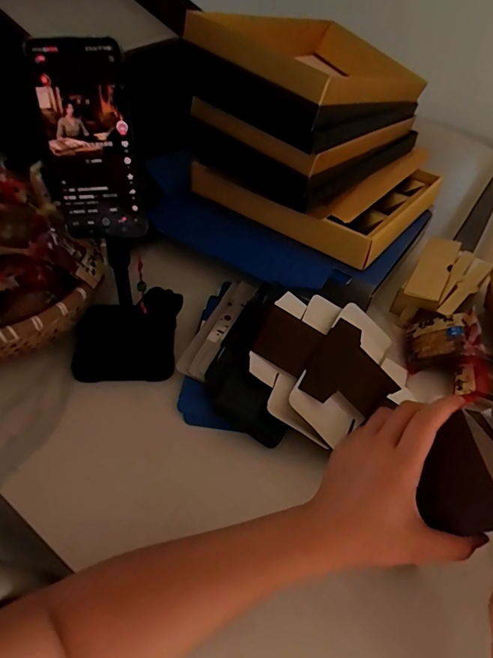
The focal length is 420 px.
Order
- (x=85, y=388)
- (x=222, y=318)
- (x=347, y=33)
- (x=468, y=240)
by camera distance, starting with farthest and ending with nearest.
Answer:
(x=468, y=240) → (x=347, y=33) → (x=222, y=318) → (x=85, y=388)

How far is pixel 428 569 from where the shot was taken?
0.403 meters

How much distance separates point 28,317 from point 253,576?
35.5 centimetres

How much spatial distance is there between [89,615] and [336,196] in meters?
0.585

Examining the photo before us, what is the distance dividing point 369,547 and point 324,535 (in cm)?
3.3

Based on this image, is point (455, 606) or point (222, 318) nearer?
point (455, 606)

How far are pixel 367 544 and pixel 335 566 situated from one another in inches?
1.11

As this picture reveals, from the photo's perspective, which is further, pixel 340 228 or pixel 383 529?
pixel 340 228

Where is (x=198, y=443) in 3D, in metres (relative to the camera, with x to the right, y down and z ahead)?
(-0.057, 0.135, 0.500)

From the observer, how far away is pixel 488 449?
12.34 inches

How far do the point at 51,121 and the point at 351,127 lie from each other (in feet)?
1.297

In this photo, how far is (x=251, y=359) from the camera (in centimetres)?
47.6

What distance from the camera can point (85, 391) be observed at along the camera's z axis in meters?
0.504

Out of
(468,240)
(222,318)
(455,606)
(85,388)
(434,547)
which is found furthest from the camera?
(468,240)

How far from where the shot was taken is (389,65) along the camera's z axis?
0.777 m

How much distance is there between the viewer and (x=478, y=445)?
1.033ft

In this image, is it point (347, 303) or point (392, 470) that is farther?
point (347, 303)

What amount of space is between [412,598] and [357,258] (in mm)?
398

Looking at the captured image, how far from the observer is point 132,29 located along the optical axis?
80.9cm

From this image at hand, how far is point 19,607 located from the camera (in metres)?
0.297

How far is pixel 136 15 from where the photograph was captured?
81.1 centimetres

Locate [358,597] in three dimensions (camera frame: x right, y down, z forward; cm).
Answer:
(10.7, 25.7, 40.4)

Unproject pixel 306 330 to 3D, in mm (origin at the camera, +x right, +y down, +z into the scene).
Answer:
(77, 2, 536)
